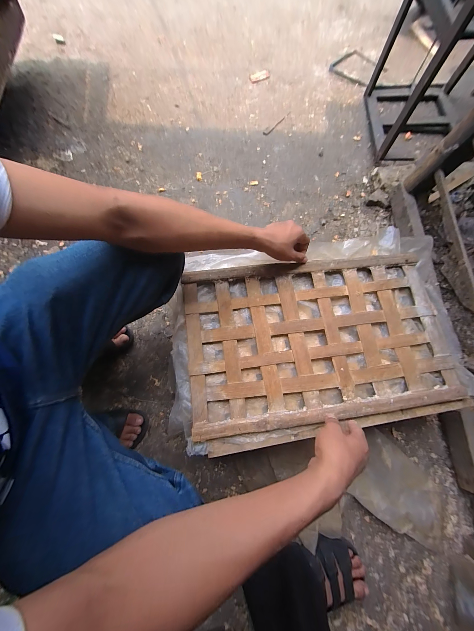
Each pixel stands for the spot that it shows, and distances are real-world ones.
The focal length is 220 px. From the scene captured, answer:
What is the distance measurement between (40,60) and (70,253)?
1.23 metres

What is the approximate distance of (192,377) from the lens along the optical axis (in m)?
0.42

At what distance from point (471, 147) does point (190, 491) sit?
916mm

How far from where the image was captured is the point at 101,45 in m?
0.88

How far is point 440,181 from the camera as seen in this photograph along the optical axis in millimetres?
590

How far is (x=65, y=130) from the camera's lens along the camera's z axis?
786 mm

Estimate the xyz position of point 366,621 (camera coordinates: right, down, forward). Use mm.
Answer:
(298, 703, 520)

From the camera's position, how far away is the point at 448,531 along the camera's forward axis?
57.2cm

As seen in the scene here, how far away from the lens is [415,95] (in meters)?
0.63

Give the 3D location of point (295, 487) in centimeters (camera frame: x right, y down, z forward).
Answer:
(6.6, 19.6, 25.3)

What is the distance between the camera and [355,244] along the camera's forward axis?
1.672ft

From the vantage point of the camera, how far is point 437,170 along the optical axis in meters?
0.58

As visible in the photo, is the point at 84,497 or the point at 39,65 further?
the point at 39,65

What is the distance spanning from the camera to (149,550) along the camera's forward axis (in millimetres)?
203

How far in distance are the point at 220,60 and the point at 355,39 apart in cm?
63.8

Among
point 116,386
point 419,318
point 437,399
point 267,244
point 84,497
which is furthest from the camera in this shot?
point 116,386

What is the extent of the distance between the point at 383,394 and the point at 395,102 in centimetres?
115.9

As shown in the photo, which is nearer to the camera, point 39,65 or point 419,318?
point 419,318

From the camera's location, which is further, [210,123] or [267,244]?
[210,123]

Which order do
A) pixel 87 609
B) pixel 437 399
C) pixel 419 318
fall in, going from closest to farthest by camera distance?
1. pixel 87 609
2. pixel 437 399
3. pixel 419 318

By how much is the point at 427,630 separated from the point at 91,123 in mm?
1801

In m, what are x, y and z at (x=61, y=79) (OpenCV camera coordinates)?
(-0.709, -0.953, 0.842)

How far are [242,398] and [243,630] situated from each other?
56.9 cm
